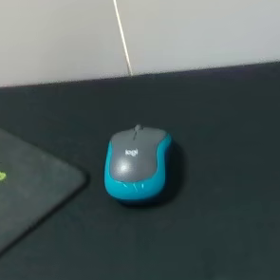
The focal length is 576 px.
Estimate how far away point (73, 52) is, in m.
0.63
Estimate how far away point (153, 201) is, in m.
0.51
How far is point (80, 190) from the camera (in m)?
0.53
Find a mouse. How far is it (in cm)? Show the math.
Position in the image: (137, 163)
Opposite edges: (105, 161), (166, 168)
Span in the image = √((166 − 105)² + (168 − 161)²) = 61 px
Physical span ≈ 5.5 cm
Distance from the camera = focal length × physical span / span in the image = 576 × 5.5 / 61 = 51.9 cm
